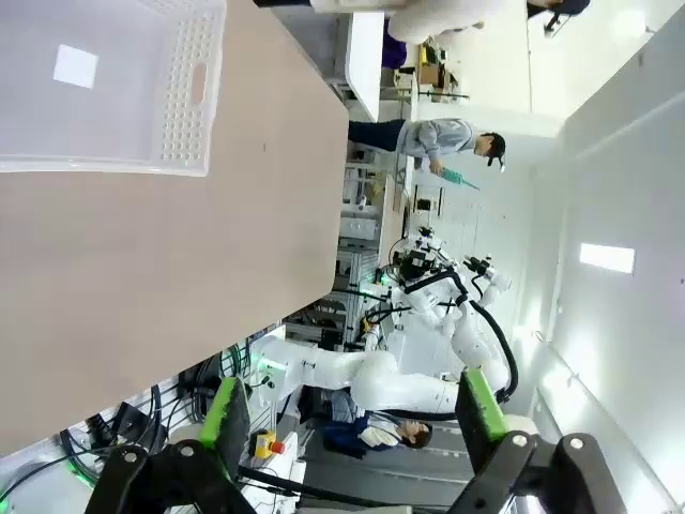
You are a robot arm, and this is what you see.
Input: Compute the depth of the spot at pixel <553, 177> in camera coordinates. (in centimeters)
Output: about 387.1 centimeters
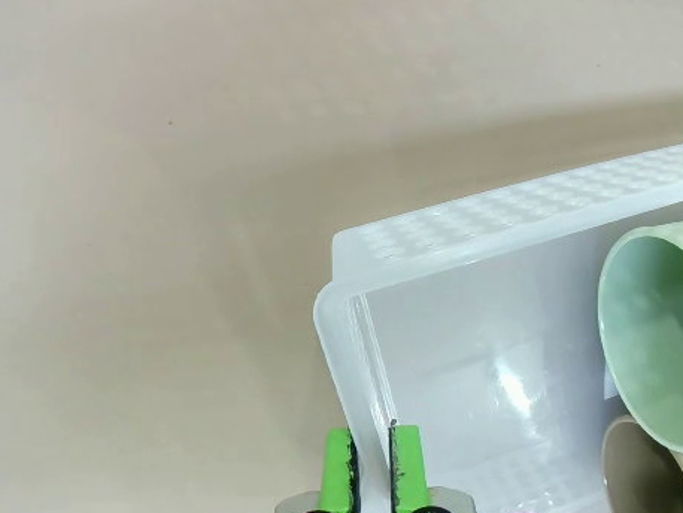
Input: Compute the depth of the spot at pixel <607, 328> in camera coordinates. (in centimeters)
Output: about 20.4 centimeters
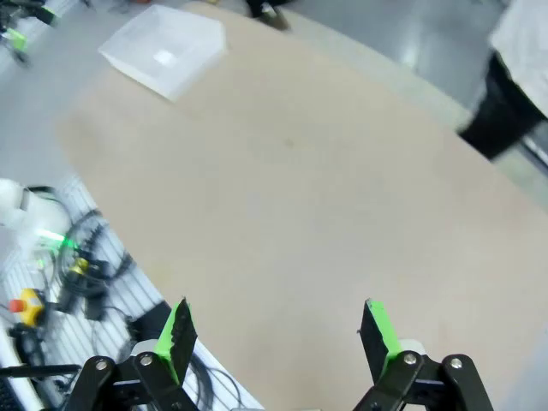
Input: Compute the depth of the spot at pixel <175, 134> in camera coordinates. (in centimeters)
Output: about 60.6 centimeters
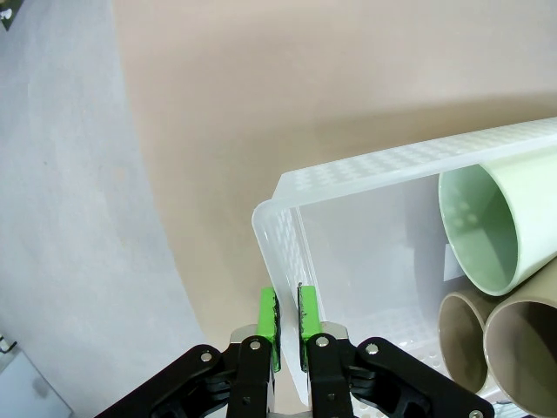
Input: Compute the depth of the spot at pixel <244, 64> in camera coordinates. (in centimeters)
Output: about 20.6 centimeters
